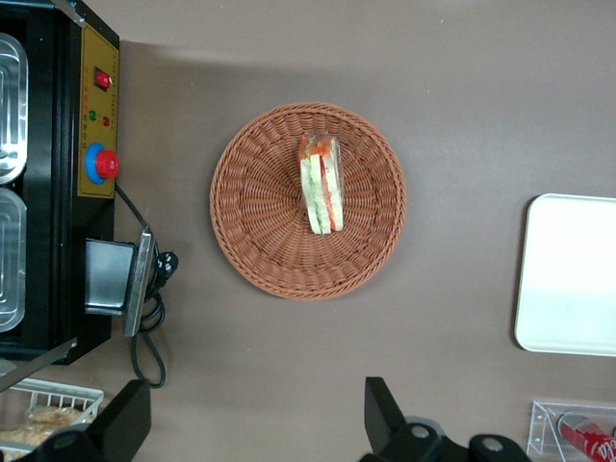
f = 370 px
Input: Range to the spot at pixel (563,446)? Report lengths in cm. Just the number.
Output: 62.4
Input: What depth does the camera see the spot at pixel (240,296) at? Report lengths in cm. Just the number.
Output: 60.9
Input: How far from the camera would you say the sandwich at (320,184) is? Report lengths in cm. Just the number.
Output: 49.7
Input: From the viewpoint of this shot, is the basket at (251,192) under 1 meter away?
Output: Yes
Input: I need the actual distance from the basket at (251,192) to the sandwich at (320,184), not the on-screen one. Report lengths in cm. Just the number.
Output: 13.9
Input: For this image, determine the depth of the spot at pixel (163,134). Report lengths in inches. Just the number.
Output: 23.3
